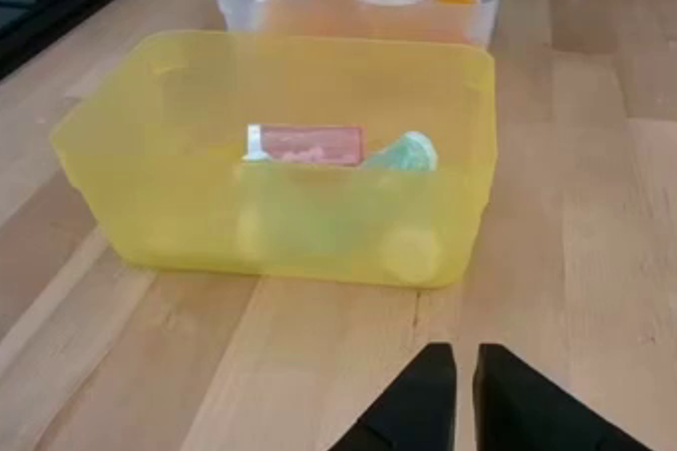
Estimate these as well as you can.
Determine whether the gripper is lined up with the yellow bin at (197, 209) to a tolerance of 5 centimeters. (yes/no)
no

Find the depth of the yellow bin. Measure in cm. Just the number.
27.8

